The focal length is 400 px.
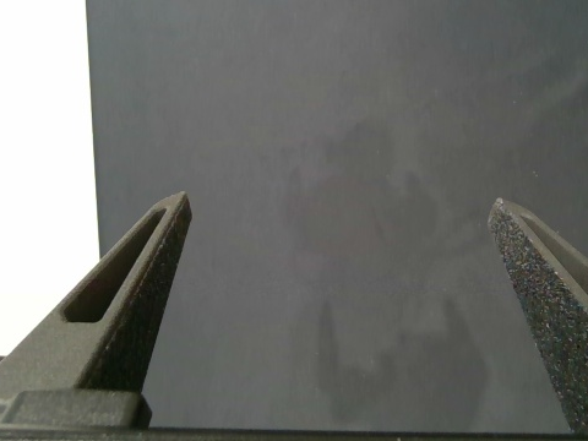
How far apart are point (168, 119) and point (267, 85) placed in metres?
0.111

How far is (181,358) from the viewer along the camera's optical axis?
36.8 centimetres

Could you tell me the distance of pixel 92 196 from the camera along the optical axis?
43.4 cm

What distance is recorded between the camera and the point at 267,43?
411 millimetres

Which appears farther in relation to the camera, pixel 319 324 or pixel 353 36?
pixel 353 36

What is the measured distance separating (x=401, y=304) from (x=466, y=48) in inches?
9.66

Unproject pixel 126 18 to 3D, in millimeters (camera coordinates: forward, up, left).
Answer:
(450, 227, 188)

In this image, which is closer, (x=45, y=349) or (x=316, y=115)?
(x=45, y=349)

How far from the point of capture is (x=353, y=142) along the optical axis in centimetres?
37.2

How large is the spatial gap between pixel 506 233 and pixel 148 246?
0.324 ft

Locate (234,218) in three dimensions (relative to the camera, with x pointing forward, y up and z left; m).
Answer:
(0.382, 0.002, 0.056)

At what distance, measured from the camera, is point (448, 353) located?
1.013 ft

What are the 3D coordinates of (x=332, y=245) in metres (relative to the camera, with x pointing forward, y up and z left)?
(0.354, -0.022, -0.035)

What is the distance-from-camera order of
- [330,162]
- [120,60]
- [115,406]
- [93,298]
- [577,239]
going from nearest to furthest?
[115,406], [93,298], [577,239], [330,162], [120,60]

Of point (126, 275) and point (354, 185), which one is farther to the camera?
point (354, 185)

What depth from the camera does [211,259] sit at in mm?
380

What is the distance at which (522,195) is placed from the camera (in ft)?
1.056

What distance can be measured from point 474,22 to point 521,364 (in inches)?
12.06

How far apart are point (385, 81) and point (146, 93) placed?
0.252m

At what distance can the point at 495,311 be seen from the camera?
306 millimetres

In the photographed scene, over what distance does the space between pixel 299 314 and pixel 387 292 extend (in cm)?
7.9

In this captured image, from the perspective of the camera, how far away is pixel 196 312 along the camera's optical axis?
14.70 inches

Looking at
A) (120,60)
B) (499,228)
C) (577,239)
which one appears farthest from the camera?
(120,60)
